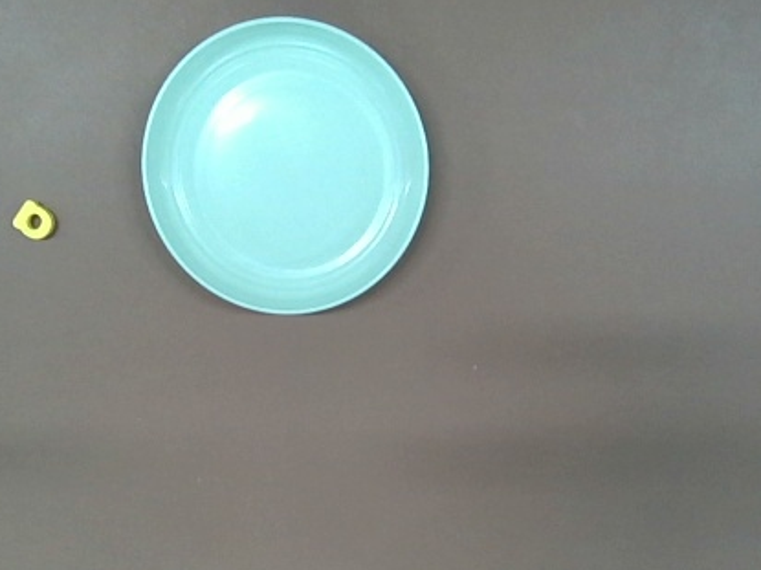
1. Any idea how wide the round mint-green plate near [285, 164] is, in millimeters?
approx. 200 millimeters
